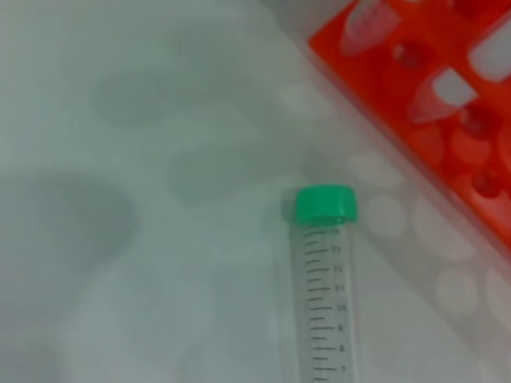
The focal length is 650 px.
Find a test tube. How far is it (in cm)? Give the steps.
Location: (324, 320)
Opposite edges: (295, 299), (350, 299)
Span in the image = 350 − 295 = 55 px
Physical span ≈ 2.0 cm
Depth = focal length × physical span ÷ span in the image = 650 × 2.0 ÷ 55 = 23.6 cm
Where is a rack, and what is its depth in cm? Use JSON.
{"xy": [483, 149], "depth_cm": 25.2}
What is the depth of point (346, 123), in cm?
25.5
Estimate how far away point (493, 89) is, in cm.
20.7
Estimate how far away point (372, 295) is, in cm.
23.6
